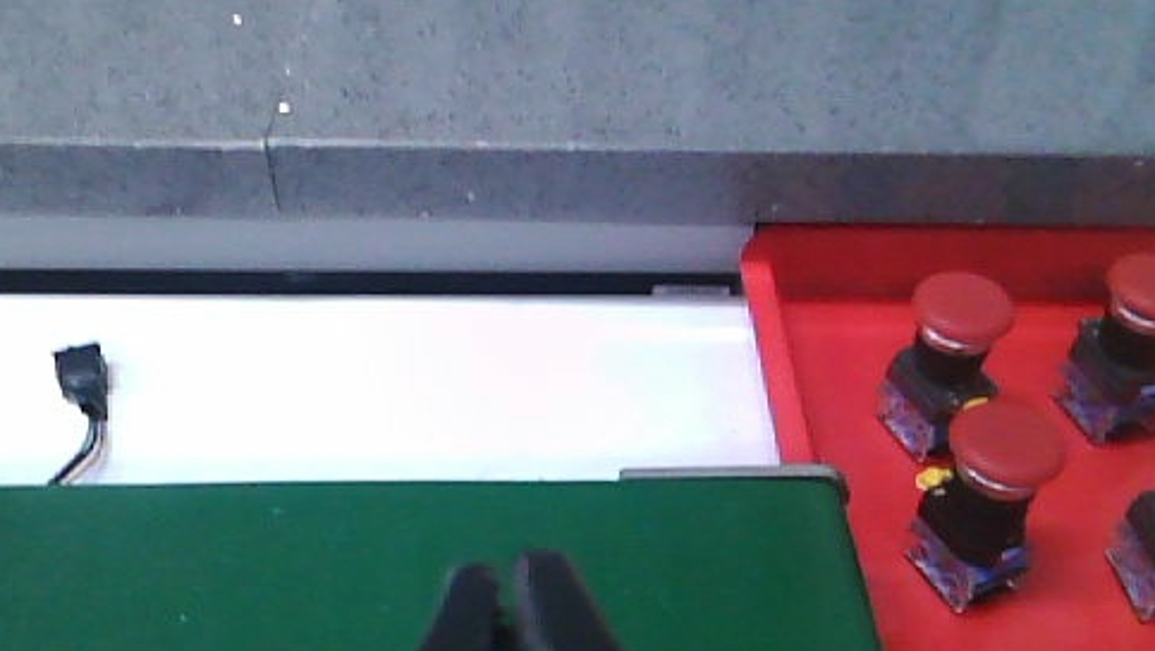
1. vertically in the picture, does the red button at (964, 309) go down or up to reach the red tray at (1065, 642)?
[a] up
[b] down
[b]
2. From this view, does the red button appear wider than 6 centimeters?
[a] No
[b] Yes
[a]
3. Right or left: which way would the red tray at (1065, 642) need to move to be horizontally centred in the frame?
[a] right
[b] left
[b]
